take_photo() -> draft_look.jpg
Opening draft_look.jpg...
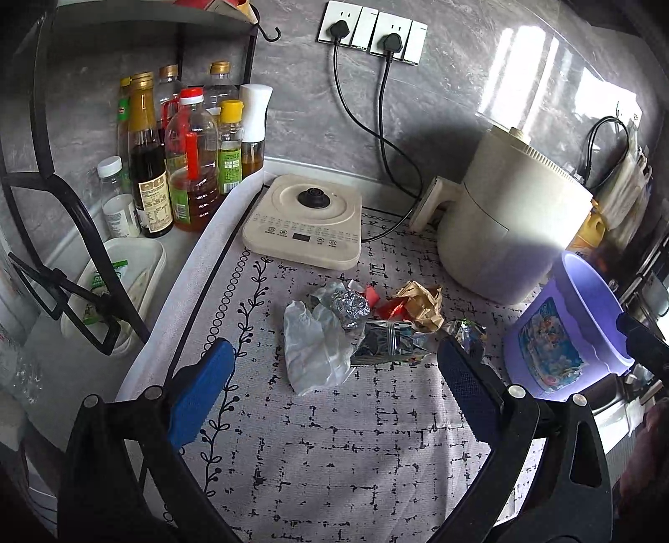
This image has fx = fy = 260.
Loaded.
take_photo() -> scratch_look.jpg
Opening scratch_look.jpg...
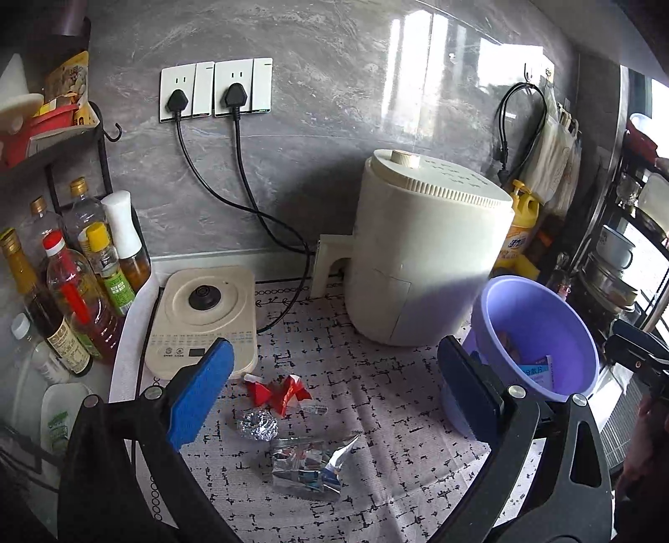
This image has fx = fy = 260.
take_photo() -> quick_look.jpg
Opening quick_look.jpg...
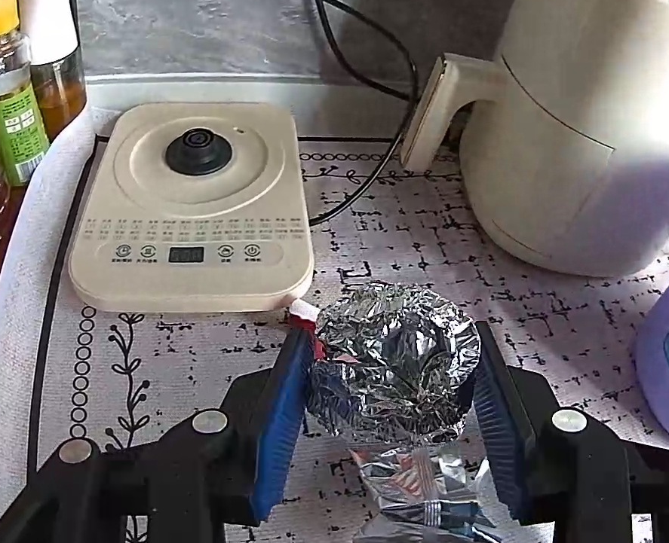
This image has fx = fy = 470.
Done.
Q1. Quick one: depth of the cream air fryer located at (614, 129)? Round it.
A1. Measured from the camera, the cream air fryer located at (614, 129) is 25 cm away.

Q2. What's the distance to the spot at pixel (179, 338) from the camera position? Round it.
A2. The camera is separated from the spot at pixel (179, 338) by 29 cm.

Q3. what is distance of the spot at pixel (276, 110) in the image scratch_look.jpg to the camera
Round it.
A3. The distance between the camera and the spot at pixel (276, 110) in the image scratch_look.jpg comes out to 33 cm.

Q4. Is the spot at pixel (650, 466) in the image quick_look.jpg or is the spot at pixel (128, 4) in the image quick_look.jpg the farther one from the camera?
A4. Between the spot at pixel (650, 466) in the image quick_look.jpg and the spot at pixel (128, 4) in the image quick_look.jpg, the one lying at greater depth is the spot at pixel (128, 4) in the image quick_look.jpg.

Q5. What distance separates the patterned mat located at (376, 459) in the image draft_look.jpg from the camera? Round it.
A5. The photo places the patterned mat located at (376, 459) in the image draft_look.jpg at a depth of 19 cm.

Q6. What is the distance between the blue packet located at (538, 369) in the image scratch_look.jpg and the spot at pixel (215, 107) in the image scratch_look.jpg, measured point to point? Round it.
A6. The blue packet located at (538, 369) in the image scratch_look.jpg and the spot at pixel (215, 107) in the image scratch_look.jpg are 57 cm apart.

